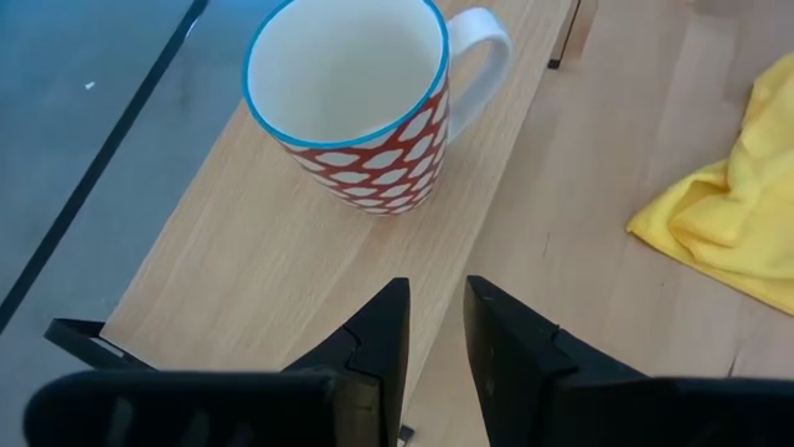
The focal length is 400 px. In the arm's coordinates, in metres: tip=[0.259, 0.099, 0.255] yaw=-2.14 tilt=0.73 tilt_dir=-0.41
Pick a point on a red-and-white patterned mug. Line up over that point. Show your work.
Red-and-white patterned mug: pixel (349, 57)
Going straight down, the gripper lands at: (456, 357)
Offset right in the image ≈ -0.036 m
Offset up in the image ≈ 0.114 m
Image right, in the arm's axes = (cos(yaw), sin(yaw)) = (cos(-2.14), sin(-2.14)) = (-0.539, -0.842)
Image up, in the arm's axes = (-sin(yaw), cos(yaw)) = (0.842, -0.539)
Move = offset right × image right + offset up × image up = -0.036 × (-0.539, -0.842) + 0.114 × (0.842, -0.539) = (0.115, -0.031) m
New position = tip + move = (0.259, 0.099) + (0.115, -0.031) = (0.374, 0.068) m
Distance to move = √(0.115² + (-0.031)²) = 0.119 m
Already lined up (within 0.02 m)? 0.119 ≥ 0.02, so no
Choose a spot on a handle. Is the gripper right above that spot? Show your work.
Handle: pixel (475, 26)
Going straight down, the gripper lands at: (456, 357)
Offset right in the image ≈ 0.020 m
Offset up in the image ≈ 0.117 m
Image right, in the arm's axes = (cos(yaw), sin(yaw)) = (cos(-2.14), sin(-2.14)) = (-0.539, -0.842)
Image up, in the arm's axes = (-sin(yaw), cos(yaw)) = (0.842, -0.539)
Move = offset right × image right + offset up × image up = 0.020 × (-0.539, -0.842) + 0.117 × (0.842, -0.539) = (0.088, -0.080) m
New position = tip + move = (0.259, 0.099) + (0.088, -0.080) = (0.347, 0.019) m
Distance to move = √(0.088² + (-0.080)²) = 0.119 m
Lined up (within 0.02 m)? 0.119 ≥ 0.02, so no
